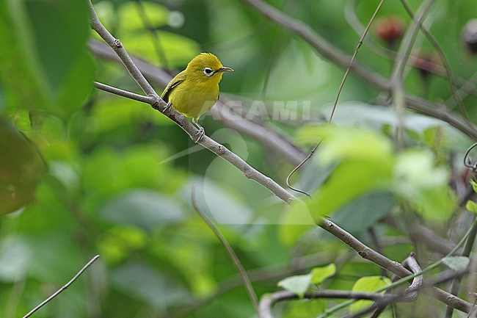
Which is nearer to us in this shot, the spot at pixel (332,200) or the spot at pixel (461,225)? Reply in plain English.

Of the spot at pixel (332,200) and the spot at pixel (461,225), the camera is closer to the spot at pixel (332,200).

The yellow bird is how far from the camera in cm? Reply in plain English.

The yellow bird lies at roughly 63.3 cm from the camera.

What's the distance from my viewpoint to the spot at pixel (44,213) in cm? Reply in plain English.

Seen from the camera, the spot at pixel (44,213) lies at a depth of 81.5 cm.

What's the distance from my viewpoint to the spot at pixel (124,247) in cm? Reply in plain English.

From the viewpoint of this photo, the spot at pixel (124,247) is 87.7 cm away.

